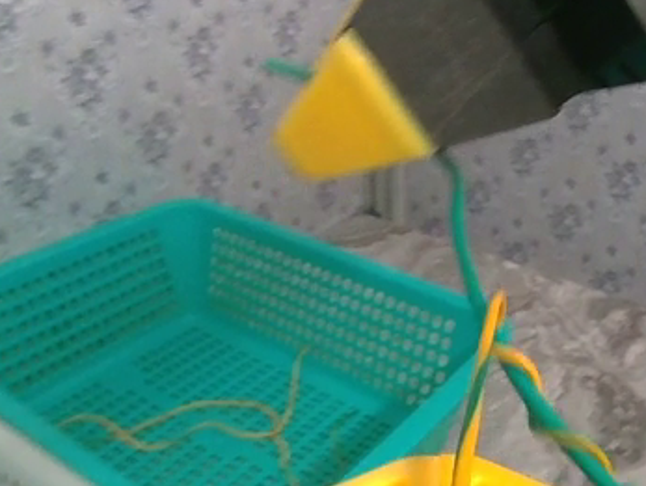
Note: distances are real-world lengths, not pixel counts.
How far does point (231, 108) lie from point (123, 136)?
0.122 m

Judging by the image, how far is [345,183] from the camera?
0.901 m

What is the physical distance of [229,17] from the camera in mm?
688

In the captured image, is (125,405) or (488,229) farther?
(488,229)

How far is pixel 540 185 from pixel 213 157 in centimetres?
35.7

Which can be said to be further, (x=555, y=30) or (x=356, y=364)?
(x=356, y=364)

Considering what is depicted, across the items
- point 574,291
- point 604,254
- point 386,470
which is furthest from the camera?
point 604,254

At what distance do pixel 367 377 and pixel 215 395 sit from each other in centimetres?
12.0

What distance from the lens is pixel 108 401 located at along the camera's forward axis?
1.948 feet

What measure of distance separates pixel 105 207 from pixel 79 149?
0.057 m

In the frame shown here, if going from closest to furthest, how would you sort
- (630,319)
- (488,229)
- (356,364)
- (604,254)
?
(356,364)
(630,319)
(604,254)
(488,229)

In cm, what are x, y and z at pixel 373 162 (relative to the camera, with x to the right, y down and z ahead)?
(1.3, -2.0, 17.9)

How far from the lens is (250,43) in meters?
0.715

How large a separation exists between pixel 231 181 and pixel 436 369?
0.316 metres

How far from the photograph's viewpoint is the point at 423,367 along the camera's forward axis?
54.6 cm

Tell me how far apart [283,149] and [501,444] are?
0.410 metres

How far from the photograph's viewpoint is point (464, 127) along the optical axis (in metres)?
0.171

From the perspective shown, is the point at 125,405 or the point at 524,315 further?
the point at 524,315

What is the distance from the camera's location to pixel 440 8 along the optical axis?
0.166 meters

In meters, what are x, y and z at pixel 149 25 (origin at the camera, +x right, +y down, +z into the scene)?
(-0.142, -0.181, 0.626)

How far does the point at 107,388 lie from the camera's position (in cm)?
60.8

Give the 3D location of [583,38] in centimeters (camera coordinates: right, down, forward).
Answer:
(6.2, -4.9, 16.7)

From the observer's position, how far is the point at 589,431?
21.29 inches
